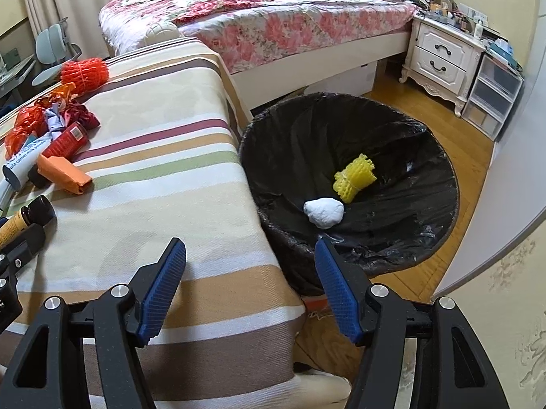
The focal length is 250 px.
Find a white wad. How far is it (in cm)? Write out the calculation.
Pixel: (324, 213)
Edge pixels: (323, 198), (323, 229)
Apparent size = 229 - 198 = 31 px
Real size ≈ 4.4 cm
Distance from the camera = focal length · real size / apparent size = 250 · 4.4 / 31 = 35.5 cm
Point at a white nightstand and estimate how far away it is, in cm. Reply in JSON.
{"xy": [442, 59], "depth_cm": 108.2}
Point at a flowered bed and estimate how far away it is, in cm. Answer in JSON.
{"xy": [270, 11], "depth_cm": 65.7}
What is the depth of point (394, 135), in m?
0.317
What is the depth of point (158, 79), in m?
0.267
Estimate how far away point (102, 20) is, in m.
1.193
